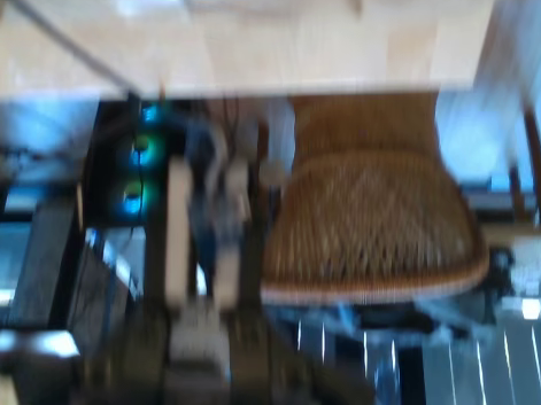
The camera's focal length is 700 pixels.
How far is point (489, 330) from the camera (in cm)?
187.3
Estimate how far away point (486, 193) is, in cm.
232.6
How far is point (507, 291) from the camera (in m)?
1.84
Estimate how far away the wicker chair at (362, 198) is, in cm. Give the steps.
True span ≈ 41.0 cm
Opposite edges: (280, 200), (463, 197)
Span in the image = sqrt((463 - 280)^2 + (200 - 197)^2) = 183 px
Distance = focal length * true span / span in the image = 700 * 41.0 / 183 = 156.8 cm
